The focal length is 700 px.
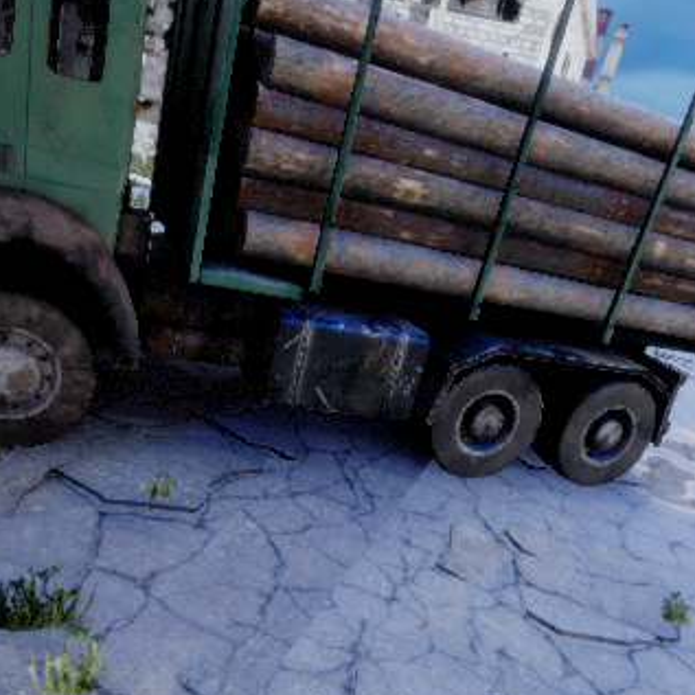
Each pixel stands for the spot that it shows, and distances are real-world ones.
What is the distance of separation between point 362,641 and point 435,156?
12.2ft

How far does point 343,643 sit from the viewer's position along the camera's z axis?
4.11 meters

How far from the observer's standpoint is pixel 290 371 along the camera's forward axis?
229 inches

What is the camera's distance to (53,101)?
189 inches

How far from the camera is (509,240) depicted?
635cm

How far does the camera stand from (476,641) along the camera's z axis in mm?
4452

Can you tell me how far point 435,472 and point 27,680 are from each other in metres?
4.58

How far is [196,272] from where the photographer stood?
5.24 metres

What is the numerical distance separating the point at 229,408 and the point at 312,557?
2.66 metres

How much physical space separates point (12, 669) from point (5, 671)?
1.3 inches

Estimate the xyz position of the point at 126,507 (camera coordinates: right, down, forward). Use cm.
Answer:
(-162, 119, 502)

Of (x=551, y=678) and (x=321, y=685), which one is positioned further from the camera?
(x=551, y=678)

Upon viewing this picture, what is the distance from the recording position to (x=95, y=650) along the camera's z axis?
10.4 ft

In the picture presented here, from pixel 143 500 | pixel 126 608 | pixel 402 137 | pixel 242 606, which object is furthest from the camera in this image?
pixel 402 137

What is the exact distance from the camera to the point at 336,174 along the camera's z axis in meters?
5.32

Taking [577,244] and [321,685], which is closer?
[321,685]

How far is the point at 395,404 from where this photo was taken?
6254 mm

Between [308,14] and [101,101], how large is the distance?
1.49m

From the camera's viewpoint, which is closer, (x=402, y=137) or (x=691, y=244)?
(x=402, y=137)

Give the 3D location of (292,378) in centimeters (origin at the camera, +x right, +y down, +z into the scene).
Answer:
(-46, 28, 584)

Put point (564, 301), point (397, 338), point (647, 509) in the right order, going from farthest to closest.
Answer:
1. point (647, 509)
2. point (564, 301)
3. point (397, 338)

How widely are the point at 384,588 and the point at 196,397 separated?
11.3 feet

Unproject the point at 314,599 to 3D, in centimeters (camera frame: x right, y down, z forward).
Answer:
(-22, 169, 447)
